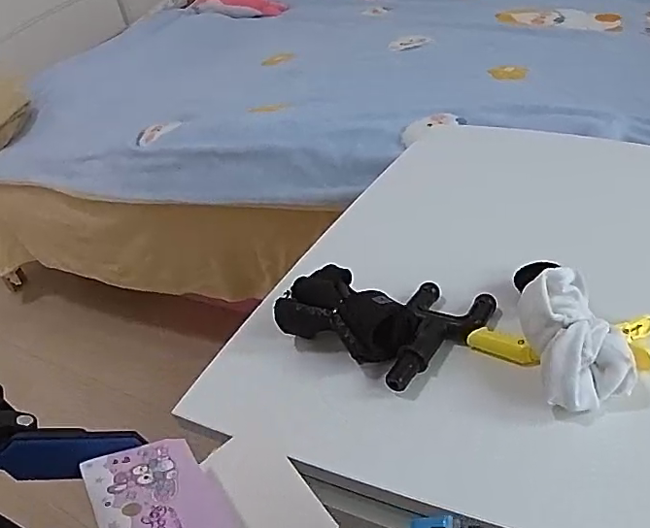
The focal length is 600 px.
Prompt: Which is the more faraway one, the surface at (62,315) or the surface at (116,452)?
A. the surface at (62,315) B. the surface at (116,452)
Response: A

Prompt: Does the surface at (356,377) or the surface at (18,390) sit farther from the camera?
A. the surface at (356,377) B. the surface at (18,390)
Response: B

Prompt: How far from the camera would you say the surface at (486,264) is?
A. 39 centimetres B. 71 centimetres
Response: A

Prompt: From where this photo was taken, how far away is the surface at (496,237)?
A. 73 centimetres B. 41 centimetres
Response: B

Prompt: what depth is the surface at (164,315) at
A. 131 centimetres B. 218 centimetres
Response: A

